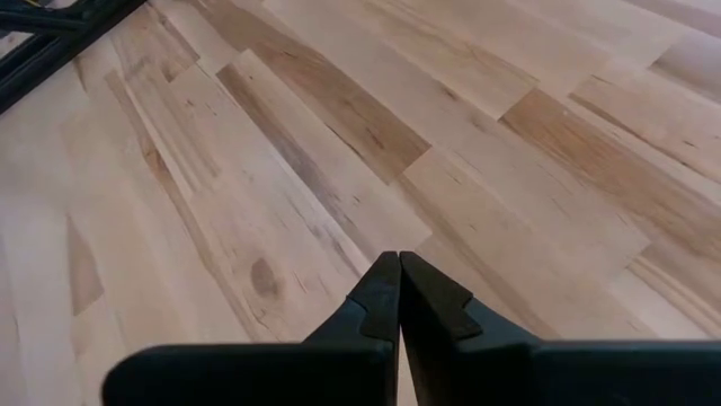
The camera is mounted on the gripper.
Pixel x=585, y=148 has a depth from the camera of 23 cm.
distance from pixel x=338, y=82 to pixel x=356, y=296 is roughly 27 cm
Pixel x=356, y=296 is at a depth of 8 cm.
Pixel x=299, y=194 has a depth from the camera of 28 cm.
